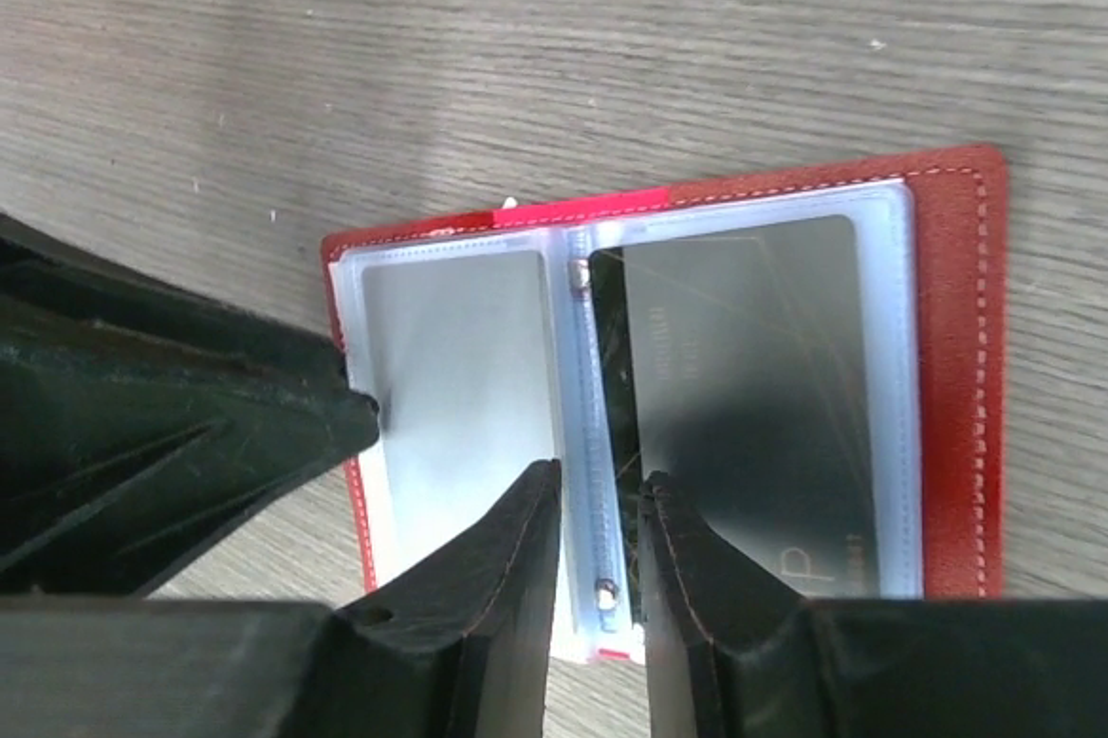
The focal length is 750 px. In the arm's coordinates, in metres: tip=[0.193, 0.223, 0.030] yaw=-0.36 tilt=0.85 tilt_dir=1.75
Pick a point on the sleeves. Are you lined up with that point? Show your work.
Sleeves: at (602, 511)
Spot straight below the gripper: (615, 474)
Offset right in the picture ≈ -0.003 m
Offset up in the picture ≈ -0.009 m
Picture right, in the arm's axes = (cos(yaw), sin(yaw)) = (cos(-0.36), sin(-0.36)) = (0.936, -0.352)
Picture up, in the arm's axes = (-sin(yaw), cos(yaw)) = (0.352, 0.936)
Move = offset right × picture right + offset up × picture up = -0.003 × (0.936, -0.352) + (-0.009) × (0.352, 0.936) = (-0.006, -0.007) m
New position = tip + move = (0.193, 0.223) + (-0.006, -0.007) = (0.187, 0.216) m
Distance to move = √((-0.006)² + (-0.007)²) = 0.009 m
Lined up (within 0.02 m)? 0.009 < 0.02, so yes
